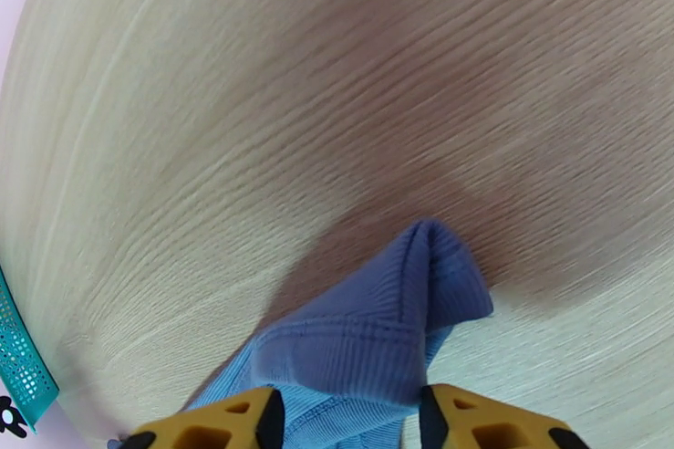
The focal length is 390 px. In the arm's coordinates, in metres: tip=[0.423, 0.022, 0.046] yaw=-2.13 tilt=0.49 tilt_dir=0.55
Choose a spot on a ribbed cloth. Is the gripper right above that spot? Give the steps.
Ribbed cloth: pixel (406, 300)
Spot straight below the gripper: (402, 333)
Offset right in the image: about 0.007 m
Offset up in the image: about 0.024 m
Image right, in the arm's axes = (cos(yaw), sin(yaw)) = (cos(-2.13), sin(-2.13)) = (-0.531, -0.848)
Image up, in the arm's axes = (-sin(yaw), cos(yaw)) = (0.848, -0.531)
Move = offset right * image right + offset up * image up = 0.007 * (-0.531, -0.848) + 0.024 * (0.848, -0.531) = (0.017, -0.019) m
Target = tip + move = (0.423, 0.022) + (0.017, -0.019) = (0.440, 0.003) m
Distance to move = sqrt(0.017^2 + (-0.019)^2) = 0.025 m
Lined up (within 0.02 m)? 0.025 >= 0.02, so no
